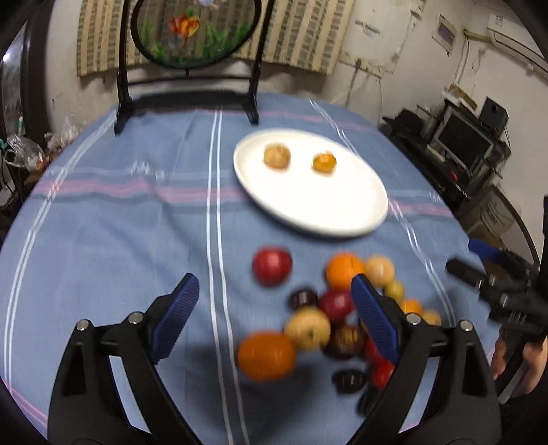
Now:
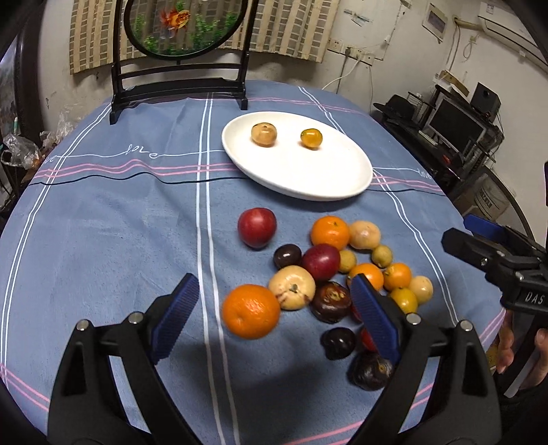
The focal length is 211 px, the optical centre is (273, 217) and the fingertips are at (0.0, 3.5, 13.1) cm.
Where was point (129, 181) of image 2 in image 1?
[134, 203]
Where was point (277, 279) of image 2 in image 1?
[293, 322]
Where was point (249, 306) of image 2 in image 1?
[265, 355]
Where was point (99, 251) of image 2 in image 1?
[103, 281]
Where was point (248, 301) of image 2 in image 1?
[265, 351]
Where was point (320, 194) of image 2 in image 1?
[335, 226]
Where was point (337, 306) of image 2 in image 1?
[350, 347]
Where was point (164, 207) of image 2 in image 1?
[172, 236]
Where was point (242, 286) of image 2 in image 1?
[258, 332]
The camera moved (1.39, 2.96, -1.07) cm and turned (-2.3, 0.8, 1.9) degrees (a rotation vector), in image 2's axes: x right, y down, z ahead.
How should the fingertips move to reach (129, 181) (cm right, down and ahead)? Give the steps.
In image 1: (134, 203)
Lens distortion: too large to triangulate
Estimated depth ~ 23.6 cm
Right of the camera ~ -19.7 cm
Down from the camera ~ -4.9 cm
Offset = (right, down, depth) - fingertips = (-19.7, -4.9, 23.6) - (0.0, 3.5, 13.1) = (-19.7, -8.4, 10.5) cm
Is that point where the fingertips would close? no
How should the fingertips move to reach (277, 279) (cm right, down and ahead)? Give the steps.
In image 1: (293, 322)
Lens distortion: too large to triangulate
Estimated depth ~ 17.6 cm
Right of the camera ~ 0.4 cm
Down from the camera ~ 5.4 cm
Offset = (right, down, depth) - fingertips = (0.4, 5.4, 17.6) - (0.0, 3.5, 13.1) = (0.4, 1.9, 4.5) cm
Is that point where the fingertips would close? no
